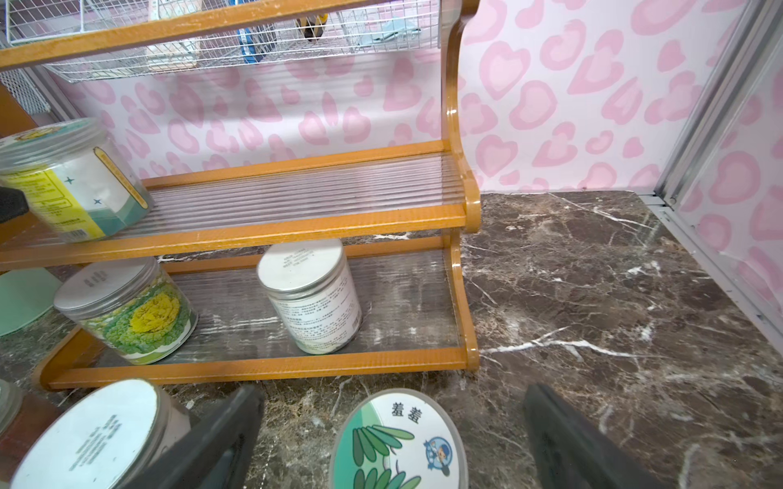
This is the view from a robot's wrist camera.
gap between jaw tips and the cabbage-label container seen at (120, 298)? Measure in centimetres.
Roughly 32.7 cm.
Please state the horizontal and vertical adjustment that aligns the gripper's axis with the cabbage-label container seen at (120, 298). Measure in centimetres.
Left: 27.3 cm; down: 8.0 cm.
